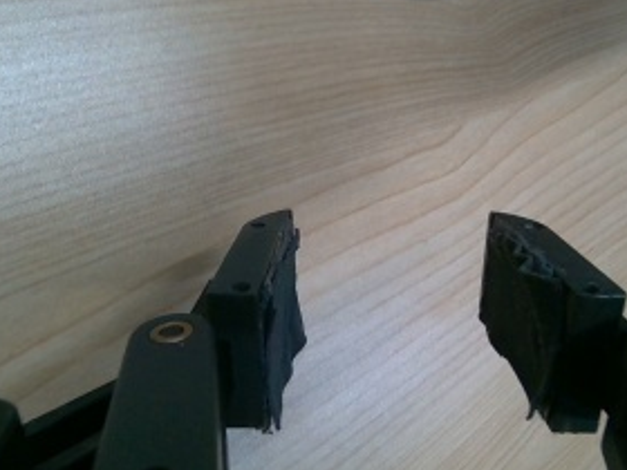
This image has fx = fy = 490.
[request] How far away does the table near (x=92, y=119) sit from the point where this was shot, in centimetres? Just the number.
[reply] 10.5
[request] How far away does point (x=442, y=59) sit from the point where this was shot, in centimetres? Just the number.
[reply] 15.6
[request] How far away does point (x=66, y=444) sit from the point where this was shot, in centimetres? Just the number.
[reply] 6.7
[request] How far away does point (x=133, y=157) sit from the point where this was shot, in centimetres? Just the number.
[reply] 11.0
